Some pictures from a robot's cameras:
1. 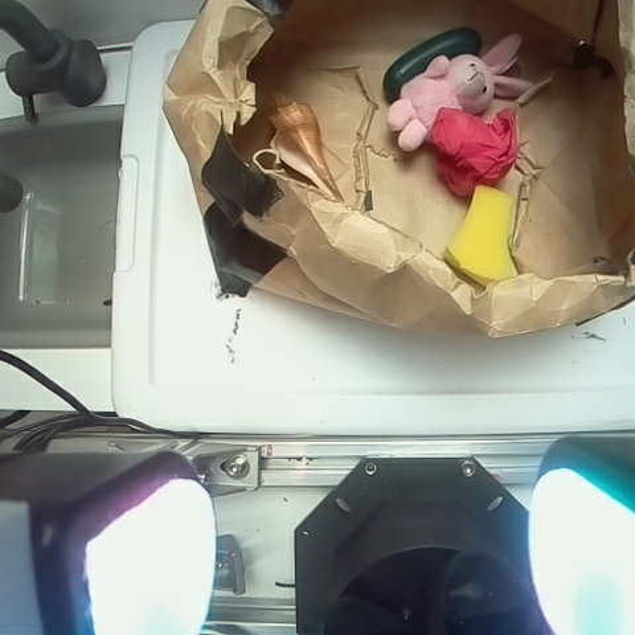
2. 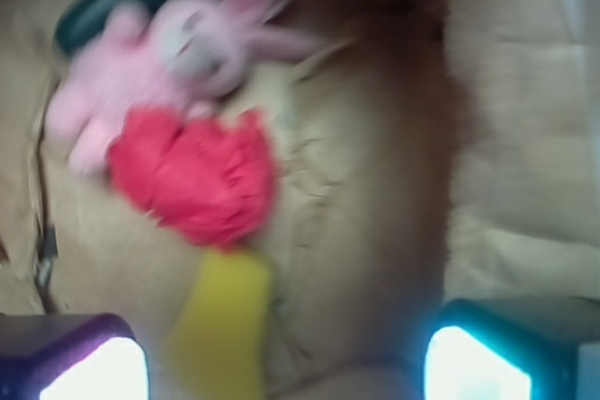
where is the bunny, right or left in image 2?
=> left
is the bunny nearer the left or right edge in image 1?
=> right
